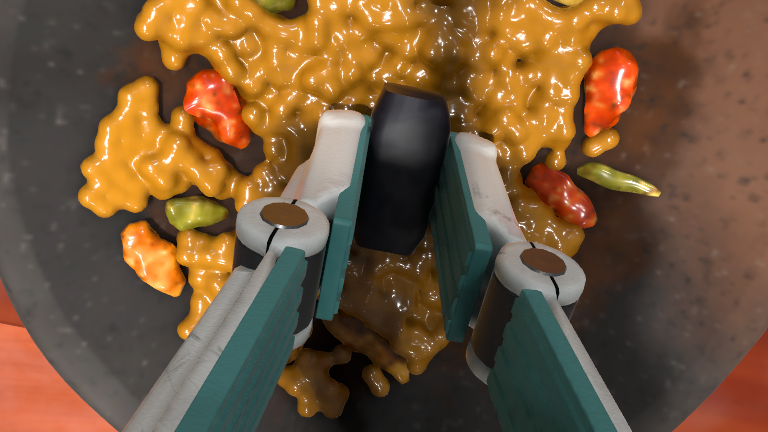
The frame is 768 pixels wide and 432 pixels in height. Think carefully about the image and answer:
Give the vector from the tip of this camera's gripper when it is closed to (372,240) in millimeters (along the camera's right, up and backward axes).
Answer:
(-7, -12, -11)

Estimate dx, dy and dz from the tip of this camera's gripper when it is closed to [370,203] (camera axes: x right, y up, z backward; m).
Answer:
(-0.008, -0.002, -0.007)

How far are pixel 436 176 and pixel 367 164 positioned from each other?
1.8 centimetres

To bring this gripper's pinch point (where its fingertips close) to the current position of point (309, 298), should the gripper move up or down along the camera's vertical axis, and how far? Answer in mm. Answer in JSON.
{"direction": "down", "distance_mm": 21}

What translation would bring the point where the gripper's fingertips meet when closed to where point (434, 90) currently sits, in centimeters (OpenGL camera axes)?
(1.0, 2.9, -1.8)

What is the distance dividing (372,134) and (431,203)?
0.079ft

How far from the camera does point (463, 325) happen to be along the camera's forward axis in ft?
0.465

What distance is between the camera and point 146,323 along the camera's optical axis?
197 millimetres

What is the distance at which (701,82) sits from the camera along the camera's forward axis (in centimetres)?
18.0

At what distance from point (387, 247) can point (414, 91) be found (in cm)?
4.2

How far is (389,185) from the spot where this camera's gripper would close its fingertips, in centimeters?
0.6

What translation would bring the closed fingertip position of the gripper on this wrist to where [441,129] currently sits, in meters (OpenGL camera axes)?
(0.010, 0.016, -0.001)

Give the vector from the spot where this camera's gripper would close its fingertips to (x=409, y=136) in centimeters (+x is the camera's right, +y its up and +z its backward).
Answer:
(0.2, 1.4, -0.1)

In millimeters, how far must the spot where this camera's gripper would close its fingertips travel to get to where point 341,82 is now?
36

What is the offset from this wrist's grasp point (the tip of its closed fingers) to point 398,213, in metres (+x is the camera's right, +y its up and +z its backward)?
(0.000, -0.005, -0.007)

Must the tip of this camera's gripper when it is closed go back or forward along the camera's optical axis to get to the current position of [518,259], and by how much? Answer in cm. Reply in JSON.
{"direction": "back", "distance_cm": 4.4}

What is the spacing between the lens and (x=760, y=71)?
0.564 ft

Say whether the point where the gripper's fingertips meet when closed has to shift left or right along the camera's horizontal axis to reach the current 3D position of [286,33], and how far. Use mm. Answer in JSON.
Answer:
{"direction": "left", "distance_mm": 29}

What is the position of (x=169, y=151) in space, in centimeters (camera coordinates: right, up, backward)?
(-5.7, 1.7, -18.4)

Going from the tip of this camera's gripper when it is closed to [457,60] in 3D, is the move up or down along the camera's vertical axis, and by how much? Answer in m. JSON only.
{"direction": "up", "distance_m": 0.035}
